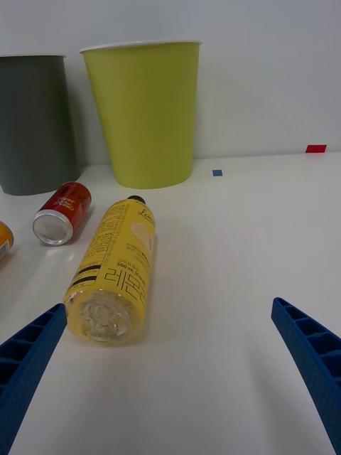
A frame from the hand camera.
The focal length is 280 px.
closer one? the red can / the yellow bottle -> The yellow bottle
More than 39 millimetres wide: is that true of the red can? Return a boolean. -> True
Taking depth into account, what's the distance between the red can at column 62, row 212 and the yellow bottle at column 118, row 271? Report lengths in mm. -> 181 millimetres
